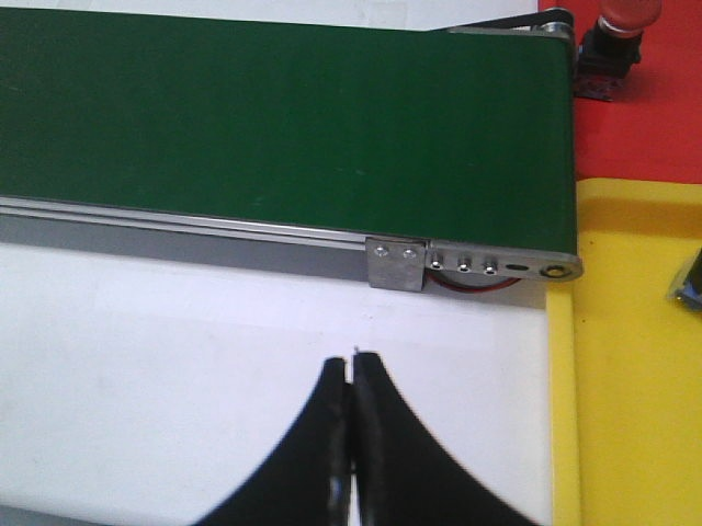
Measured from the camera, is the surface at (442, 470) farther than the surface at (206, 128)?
No.

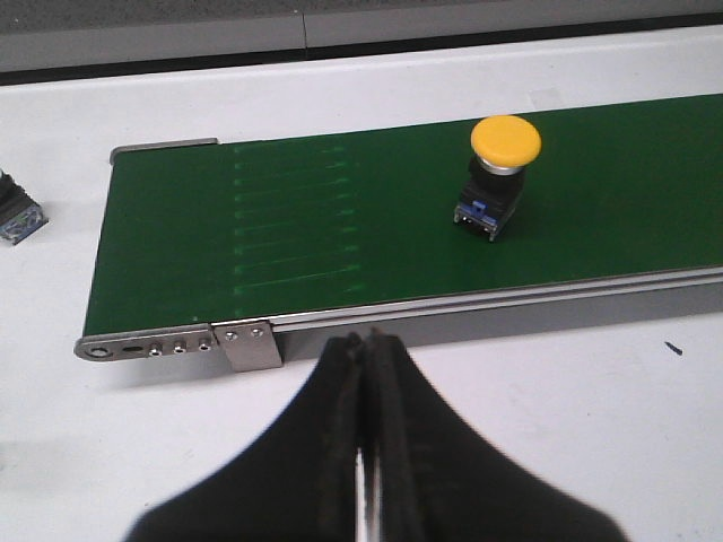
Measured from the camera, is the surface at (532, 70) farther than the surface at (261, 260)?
Yes.

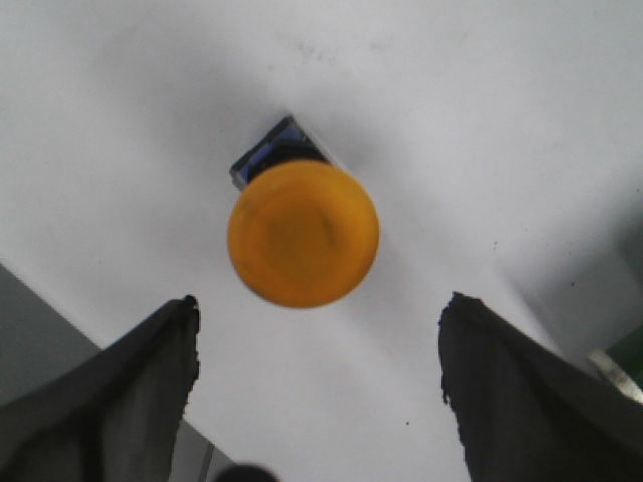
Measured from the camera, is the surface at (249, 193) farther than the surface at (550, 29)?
No.

